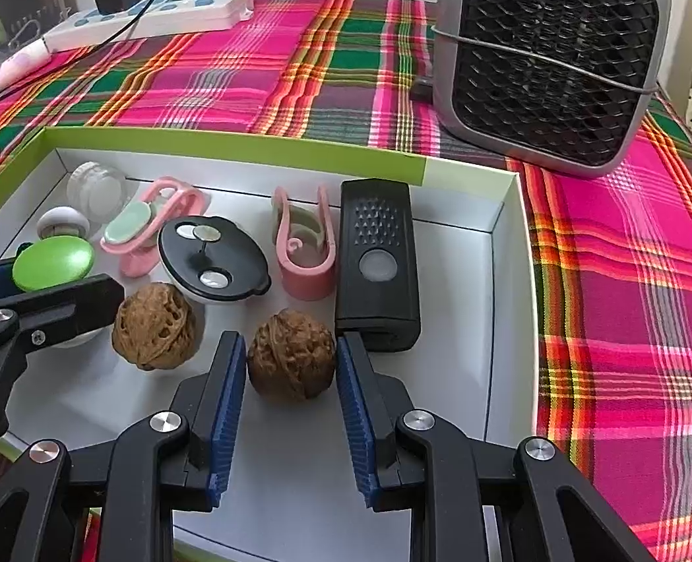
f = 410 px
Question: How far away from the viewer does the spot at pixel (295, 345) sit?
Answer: 4.4 inches.

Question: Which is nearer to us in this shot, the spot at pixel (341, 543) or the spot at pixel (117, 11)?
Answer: The spot at pixel (341, 543).

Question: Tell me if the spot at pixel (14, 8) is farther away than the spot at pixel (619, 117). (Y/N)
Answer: Y.

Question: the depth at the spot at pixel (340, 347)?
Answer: 4.5 inches.

